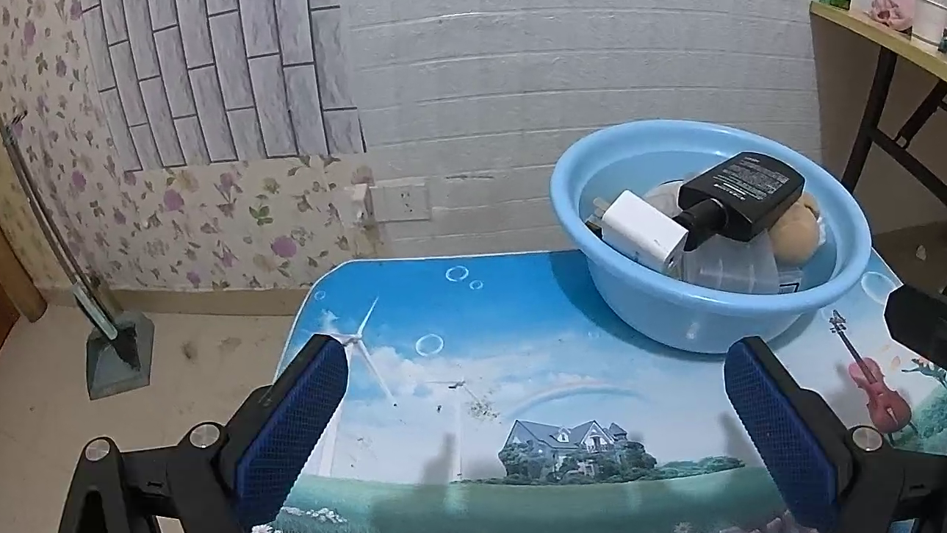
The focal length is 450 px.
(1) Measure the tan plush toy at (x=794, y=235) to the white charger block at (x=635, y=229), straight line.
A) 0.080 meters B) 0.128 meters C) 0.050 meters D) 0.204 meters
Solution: B
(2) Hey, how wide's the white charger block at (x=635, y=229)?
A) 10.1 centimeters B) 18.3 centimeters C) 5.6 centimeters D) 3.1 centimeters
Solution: D
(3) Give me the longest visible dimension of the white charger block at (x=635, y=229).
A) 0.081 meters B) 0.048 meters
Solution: B
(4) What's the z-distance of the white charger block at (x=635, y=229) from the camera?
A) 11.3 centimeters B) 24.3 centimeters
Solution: B
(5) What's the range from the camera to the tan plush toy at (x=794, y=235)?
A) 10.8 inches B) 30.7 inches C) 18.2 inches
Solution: A
